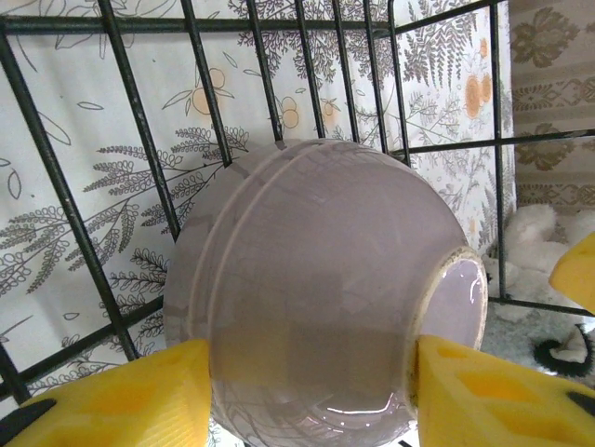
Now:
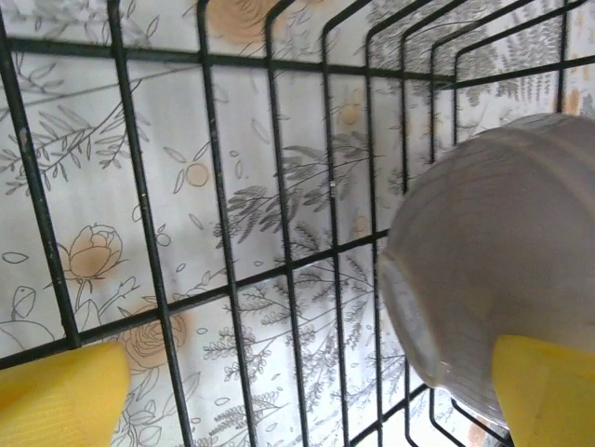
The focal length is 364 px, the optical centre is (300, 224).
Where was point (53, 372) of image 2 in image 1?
on the gripper
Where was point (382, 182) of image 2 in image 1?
hidden
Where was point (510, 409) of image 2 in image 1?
on the gripper
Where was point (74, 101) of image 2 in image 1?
out of view
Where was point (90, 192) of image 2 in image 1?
out of view
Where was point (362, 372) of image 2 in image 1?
hidden
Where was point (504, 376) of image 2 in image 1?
on the gripper
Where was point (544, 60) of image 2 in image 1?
[453, 43]
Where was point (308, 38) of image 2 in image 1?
out of view
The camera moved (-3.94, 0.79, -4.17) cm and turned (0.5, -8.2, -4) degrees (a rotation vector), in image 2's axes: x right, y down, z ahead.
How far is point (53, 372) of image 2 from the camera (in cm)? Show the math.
Same point in image 1: it moves with the camera, so can't triangulate
Depth ≈ 7.5 cm
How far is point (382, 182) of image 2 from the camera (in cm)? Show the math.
Same point in image 1: hidden, so can't triangulate
Depth ≈ 21.3 cm
